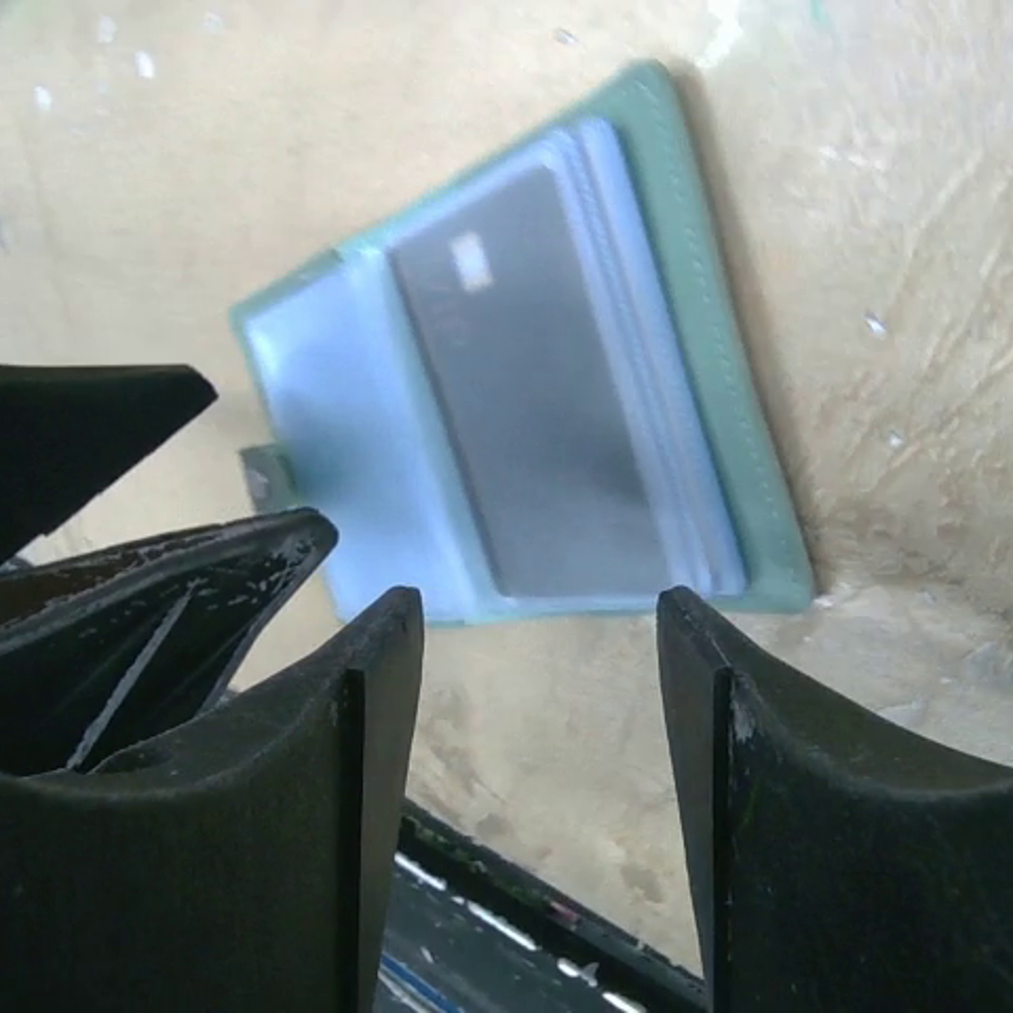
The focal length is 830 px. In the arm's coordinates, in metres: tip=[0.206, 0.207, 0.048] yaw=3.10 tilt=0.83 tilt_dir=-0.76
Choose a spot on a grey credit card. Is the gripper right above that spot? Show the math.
Grey credit card: pixel (492, 279)
Going straight down, the gripper lands at: (635, 549)
Offset right in the picture ≈ -0.035 m
Offset up in the picture ≈ 0.053 m
Picture right, in the arm's axes = (cos(yaw), sin(yaw)) = (cos(3.10), sin(3.10)) = (-0.999, 0.042)
Picture up, in the arm's axes = (-sin(yaw), cos(yaw)) = (-0.042, -0.999)
Move = offset right × picture right + offset up × picture up = -0.035 × (-0.999, 0.042) + 0.053 × (-0.042, -0.999) = (0.033, -0.054) m
Target = tip + move = (0.206, 0.207) + (0.033, -0.054) = (0.239, 0.153) m
Distance to move = √(0.033² + (-0.054)²) = 0.063 m
Lined up (within 0.02 m)? 0.063 ≥ 0.02, so no
